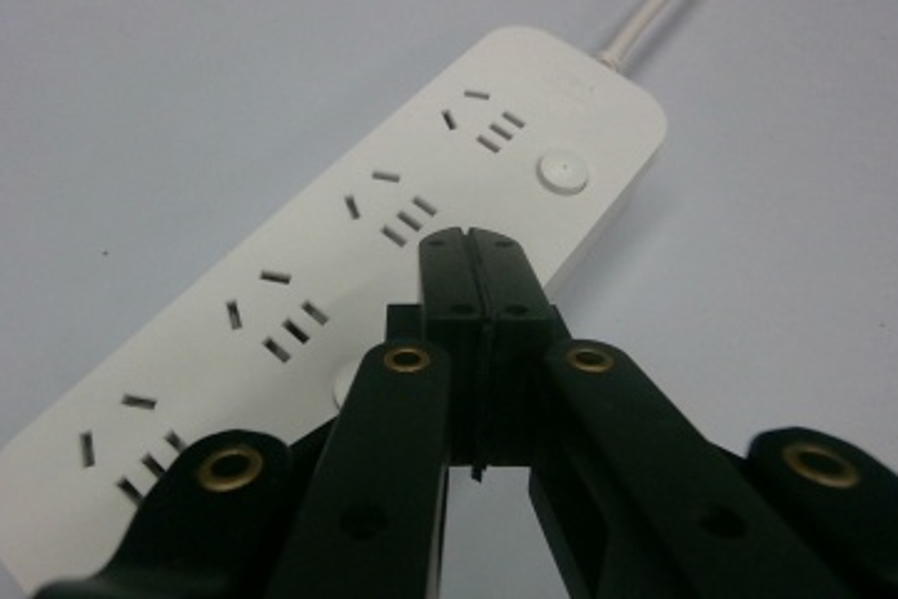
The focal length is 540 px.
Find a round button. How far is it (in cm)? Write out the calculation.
Position in the image: (560, 168)
Endpoints: (537, 172), (587, 172)
Size in the image = 587 − 537 = 50 px
Physical size ≈ 1.5 cm
Depth = focal length × physical size / size in the image = 540 × 1.5 / 50 = 16.2 cm
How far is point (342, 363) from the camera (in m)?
0.127
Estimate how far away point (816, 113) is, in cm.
21.9
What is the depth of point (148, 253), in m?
0.172
